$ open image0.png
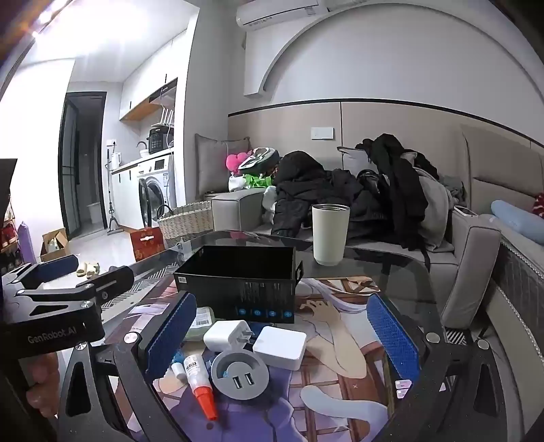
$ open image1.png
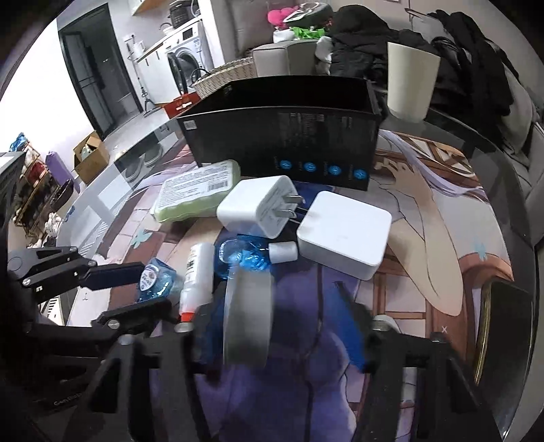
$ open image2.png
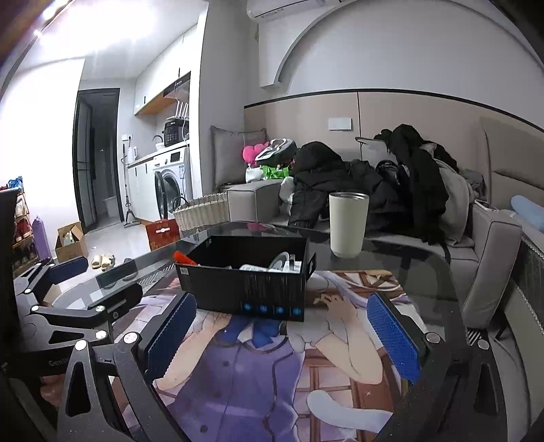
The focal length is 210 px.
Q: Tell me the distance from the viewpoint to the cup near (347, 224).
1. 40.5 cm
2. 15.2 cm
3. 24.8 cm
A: 1.
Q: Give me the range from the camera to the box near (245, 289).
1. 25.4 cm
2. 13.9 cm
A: 1.
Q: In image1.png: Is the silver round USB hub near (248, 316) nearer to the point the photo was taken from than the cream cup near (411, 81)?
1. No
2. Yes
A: 2.
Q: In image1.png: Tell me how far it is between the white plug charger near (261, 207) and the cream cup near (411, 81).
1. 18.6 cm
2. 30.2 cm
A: 2.
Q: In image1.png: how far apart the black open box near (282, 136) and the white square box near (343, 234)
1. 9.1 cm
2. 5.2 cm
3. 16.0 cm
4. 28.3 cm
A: 1.
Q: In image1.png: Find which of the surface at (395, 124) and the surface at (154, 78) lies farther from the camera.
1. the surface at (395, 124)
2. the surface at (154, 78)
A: 2.
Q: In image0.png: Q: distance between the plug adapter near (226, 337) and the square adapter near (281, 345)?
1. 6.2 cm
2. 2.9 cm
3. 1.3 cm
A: 1.
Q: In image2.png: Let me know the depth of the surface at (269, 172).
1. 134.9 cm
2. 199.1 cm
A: 1.
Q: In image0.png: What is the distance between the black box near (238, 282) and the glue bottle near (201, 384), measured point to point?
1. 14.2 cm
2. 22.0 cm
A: 1.
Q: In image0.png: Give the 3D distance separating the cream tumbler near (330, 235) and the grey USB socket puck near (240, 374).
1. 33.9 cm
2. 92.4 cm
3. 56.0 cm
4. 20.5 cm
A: 1.
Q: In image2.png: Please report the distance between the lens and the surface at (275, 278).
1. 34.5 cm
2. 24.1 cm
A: 2.
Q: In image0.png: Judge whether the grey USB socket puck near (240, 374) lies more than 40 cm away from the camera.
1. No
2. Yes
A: 1.
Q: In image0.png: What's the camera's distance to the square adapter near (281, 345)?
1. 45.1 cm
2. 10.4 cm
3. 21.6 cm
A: 3.
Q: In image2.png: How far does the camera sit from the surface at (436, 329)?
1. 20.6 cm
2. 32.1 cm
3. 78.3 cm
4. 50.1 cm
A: 1.
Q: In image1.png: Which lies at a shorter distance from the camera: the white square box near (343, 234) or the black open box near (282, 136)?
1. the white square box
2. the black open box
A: 1.
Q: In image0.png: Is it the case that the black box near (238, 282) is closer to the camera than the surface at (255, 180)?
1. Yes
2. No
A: 1.
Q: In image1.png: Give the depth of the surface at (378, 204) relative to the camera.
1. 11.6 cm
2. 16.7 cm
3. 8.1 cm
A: 2.
